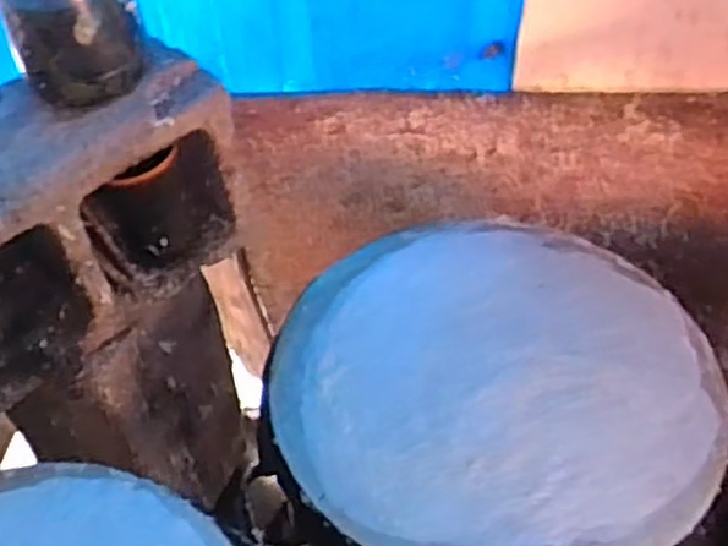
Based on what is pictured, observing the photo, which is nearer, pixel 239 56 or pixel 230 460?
pixel 239 56

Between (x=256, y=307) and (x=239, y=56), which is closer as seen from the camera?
(x=239, y=56)

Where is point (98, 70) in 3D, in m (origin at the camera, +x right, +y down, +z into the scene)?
(-0.233, -0.177, 0.741)

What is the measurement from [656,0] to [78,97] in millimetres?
541

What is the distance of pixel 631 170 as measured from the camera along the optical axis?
983mm

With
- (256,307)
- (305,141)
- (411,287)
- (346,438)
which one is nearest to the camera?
(346,438)

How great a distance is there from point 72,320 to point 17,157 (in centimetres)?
17.3

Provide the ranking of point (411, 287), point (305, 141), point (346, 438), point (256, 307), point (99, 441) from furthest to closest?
point (256, 307) > point (305, 141) > point (99, 441) > point (411, 287) > point (346, 438)

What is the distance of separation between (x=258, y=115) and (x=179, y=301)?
0.795ft

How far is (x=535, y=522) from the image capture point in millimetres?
632

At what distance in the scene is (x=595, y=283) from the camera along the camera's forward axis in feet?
2.595

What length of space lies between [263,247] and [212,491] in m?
0.341

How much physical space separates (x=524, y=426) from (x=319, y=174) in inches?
19.30

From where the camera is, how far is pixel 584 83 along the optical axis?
3.107 feet

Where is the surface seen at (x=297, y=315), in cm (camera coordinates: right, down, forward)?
(-6.1, 3.9, 78.8)

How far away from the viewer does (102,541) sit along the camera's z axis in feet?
2.019

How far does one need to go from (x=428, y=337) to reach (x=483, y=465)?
0.132 m

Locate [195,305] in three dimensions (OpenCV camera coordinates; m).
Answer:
(-0.193, 0.037, 0.964)

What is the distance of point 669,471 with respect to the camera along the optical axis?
0.654 m

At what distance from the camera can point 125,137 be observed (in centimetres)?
74.5

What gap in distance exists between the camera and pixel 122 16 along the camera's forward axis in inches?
29.25

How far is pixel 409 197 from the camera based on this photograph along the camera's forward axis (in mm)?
1071

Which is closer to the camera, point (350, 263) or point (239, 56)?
point (350, 263)
